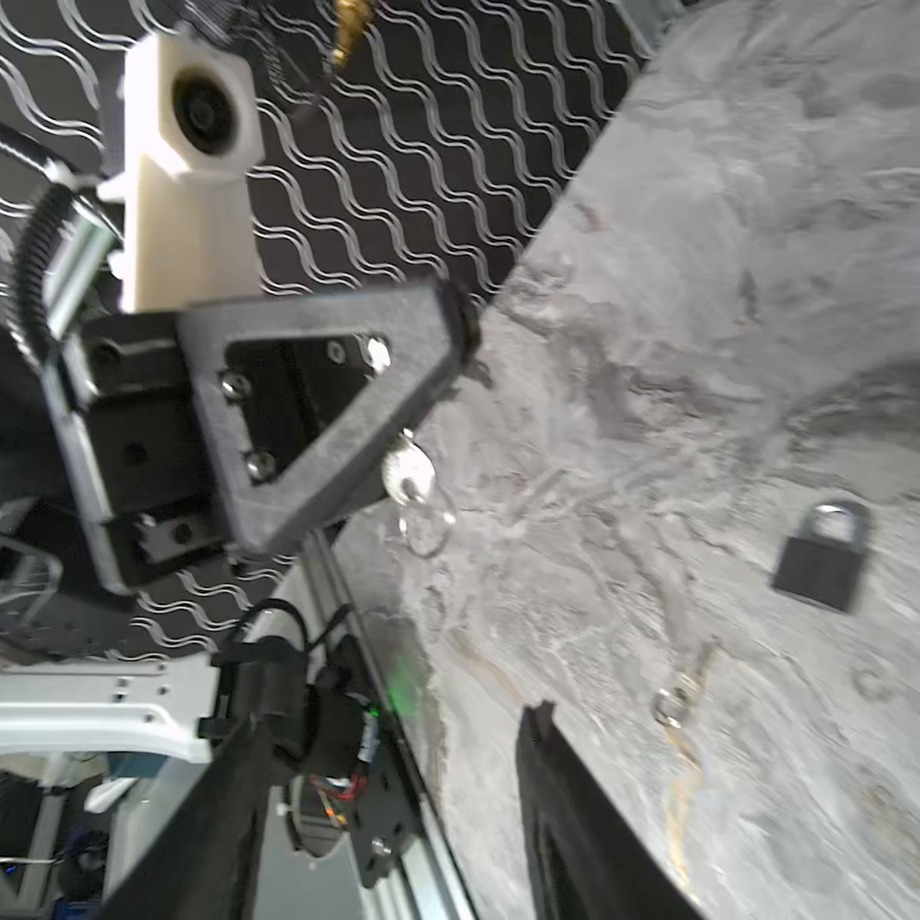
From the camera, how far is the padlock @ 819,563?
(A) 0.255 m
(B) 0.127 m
A
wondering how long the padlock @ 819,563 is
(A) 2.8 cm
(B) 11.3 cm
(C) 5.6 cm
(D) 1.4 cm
C
